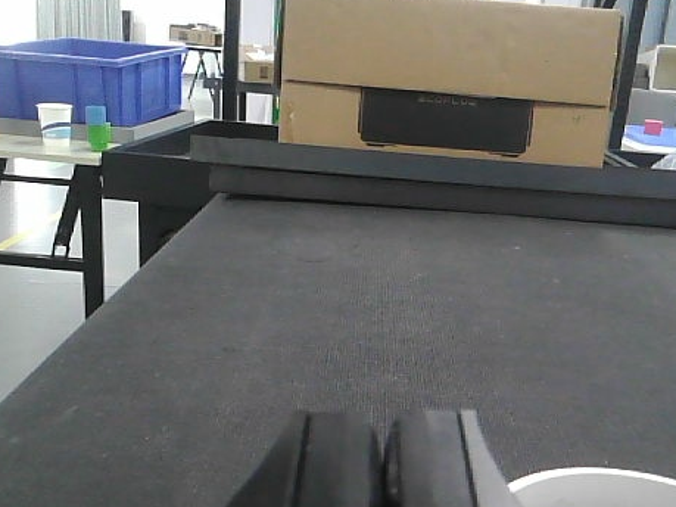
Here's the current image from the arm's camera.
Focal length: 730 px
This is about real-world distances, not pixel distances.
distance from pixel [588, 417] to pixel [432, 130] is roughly 26 in
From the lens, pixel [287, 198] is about 40 in away.
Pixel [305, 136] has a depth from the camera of 43 in.
